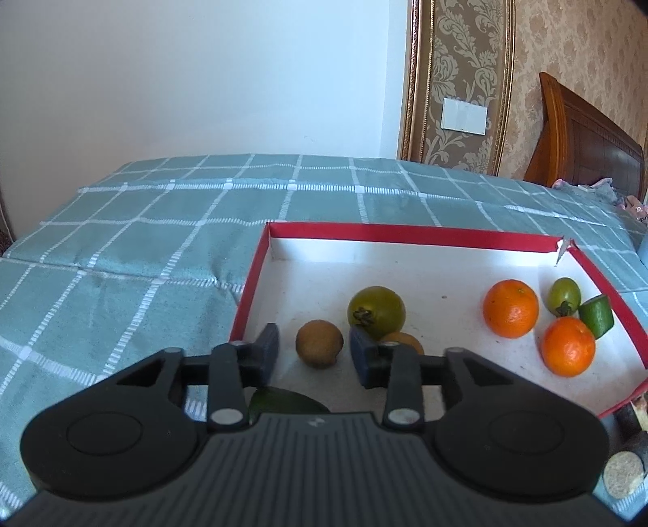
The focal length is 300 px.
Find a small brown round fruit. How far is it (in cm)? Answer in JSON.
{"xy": [319, 343], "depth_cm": 15.1}
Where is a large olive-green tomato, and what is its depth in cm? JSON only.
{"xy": [377, 311], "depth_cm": 16.1}
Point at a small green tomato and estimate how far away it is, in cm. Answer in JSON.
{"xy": [564, 296], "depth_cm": 18.2}
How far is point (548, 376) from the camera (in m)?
0.147
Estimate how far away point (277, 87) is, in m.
0.655
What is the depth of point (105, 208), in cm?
33.7
